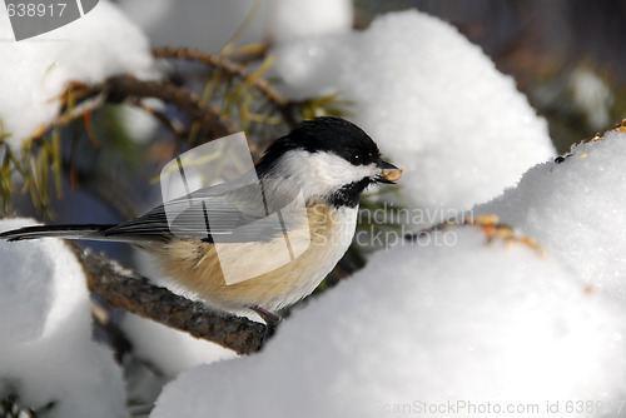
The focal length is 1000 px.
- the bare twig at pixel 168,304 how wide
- The bare twig at pixel 168,304: about 0.010 m.
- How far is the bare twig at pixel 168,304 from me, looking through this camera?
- Maybe 0.313 m.
